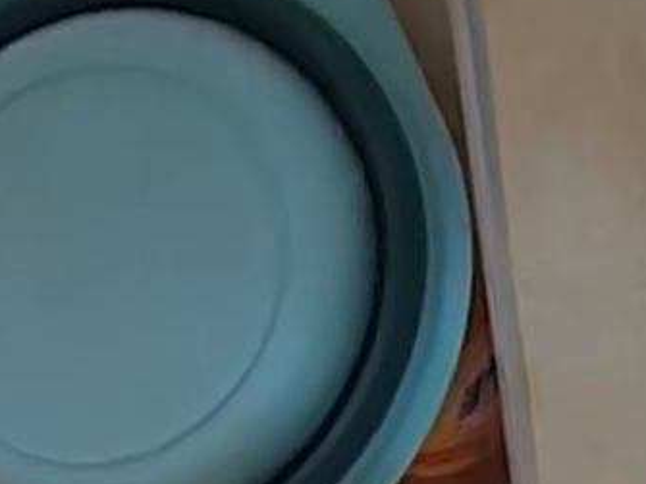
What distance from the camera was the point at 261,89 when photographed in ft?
2.478

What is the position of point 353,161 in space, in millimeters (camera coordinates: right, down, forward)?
(16, -41, 731)

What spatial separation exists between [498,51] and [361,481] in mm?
236

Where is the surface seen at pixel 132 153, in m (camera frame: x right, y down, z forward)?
(-0.104, -0.049, 0.796)

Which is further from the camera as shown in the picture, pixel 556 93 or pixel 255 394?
pixel 255 394

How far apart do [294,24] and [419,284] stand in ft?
0.479

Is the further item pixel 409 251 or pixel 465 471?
pixel 465 471

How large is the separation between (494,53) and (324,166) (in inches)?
4.80

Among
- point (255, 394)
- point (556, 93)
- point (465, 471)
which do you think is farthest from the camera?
point (465, 471)

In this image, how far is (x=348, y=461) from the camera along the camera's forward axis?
738 millimetres

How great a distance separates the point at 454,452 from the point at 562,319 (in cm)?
23.2

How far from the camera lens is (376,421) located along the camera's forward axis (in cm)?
73.7

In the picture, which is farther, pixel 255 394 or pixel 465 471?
pixel 465 471

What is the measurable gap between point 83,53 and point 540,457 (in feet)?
1.102

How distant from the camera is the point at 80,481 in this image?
2.468 ft

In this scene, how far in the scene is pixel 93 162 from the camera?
2.655 feet

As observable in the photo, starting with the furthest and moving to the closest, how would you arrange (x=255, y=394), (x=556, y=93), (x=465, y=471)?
1. (x=465, y=471)
2. (x=255, y=394)
3. (x=556, y=93)

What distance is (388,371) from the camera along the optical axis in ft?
2.422

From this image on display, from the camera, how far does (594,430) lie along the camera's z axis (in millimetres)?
760

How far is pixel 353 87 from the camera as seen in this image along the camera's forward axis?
0.695 metres

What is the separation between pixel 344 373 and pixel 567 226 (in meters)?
0.145

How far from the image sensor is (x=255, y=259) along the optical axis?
769mm

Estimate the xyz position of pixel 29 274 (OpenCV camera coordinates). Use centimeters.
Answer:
(-16.0, 1.8, 79.7)
